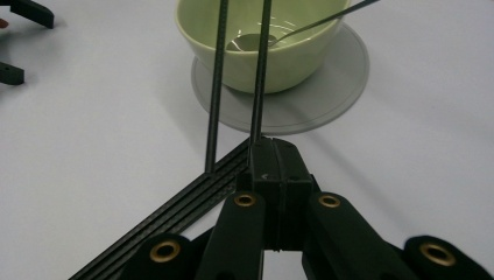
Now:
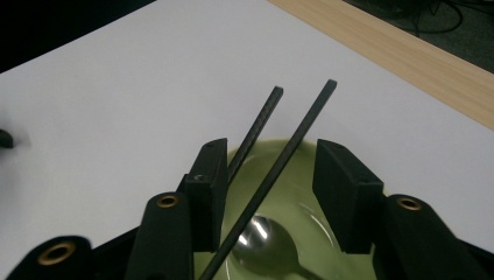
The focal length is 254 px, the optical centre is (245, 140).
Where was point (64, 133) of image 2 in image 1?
[93, 17]
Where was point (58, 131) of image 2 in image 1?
[88, 16]
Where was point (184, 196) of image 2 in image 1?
on the gripper
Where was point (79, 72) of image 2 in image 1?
out of view
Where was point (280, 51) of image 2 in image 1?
out of view
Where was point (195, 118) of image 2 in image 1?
out of view
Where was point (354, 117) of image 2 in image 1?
out of view
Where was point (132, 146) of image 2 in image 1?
[149, 19]
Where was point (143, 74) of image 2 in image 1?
out of view
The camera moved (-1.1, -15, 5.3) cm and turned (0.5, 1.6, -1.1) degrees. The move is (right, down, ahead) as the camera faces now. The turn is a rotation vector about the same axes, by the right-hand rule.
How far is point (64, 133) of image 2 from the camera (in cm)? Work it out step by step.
Same point in image 1: (93, 17)
Lens distortion: small
With the camera's turn undone = (93, 17) rotated by (-0.5, -1.6, 1.1) degrees = (86, 15)
Parallax in y = 15 - 133 = -118 px
Pixels from centre = 15 - 140 = -125 px
Depth = (focal length * move down - pixels from centre * move ahead) / parallax = (254 * (-15) - (-125) * 5.3) / (-118) = (-3810 - (-662.5)) / (-118) = -3147.5 / (-118) = 26.7 cm
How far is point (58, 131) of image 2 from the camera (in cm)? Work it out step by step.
Same point in image 1: (88, 16)
Lens distortion: small
With the camera's turn undone = (88, 16) rotated by (-0.5, -1.6, 1.1) degrees = (81, 13)
Parallax in y = 13 - 131 = -118 px
Pixels from centre = 13 - 140 = -127 px
Depth = (focal length * move down - pixels from centre * move ahead) / parallax = (254 * (-15) - (-127) * 5.3) / (-118) = (-3810 - (-673.1)) / (-118) = -3136.9 / (-118) = 26.6 cm
